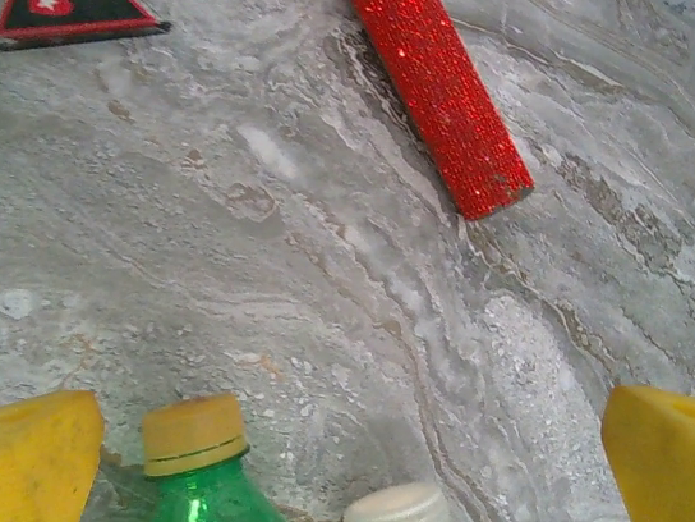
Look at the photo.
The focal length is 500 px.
Q1. Need depth of the glittery red tube seen at [403, 13] from the camera.
A1. ~241 mm

Q2. Need depth of the green bottle seen at [196, 445] from the camera.
A2. ~144 mm

Q3. Need depth of the white cap seen at [410, 508] from the camera.
A3. ~177 mm

Q4. What vertical offset, in the gripper frame, lies between the glittery red tube seen at [403, 13] and the gripper's approach axis?
A4. 61 mm up

Q5. Tell me whether the green bottle seen at [196, 445] sits left of the fingers. True or false?
A5. True

Q6. Check whether the glittery red tube seen at [403, 13] lies right of the TCP. True or false?
A6. True

Q7. The white cap seen at [410, 508] sideways from the fingers: how far?
A7. 22 mm to the right

Q8. In the tool frame, where vertically is the green bottle seen at [196, 445] compared with the gripper's line of pointing?
A8. 47 mm down

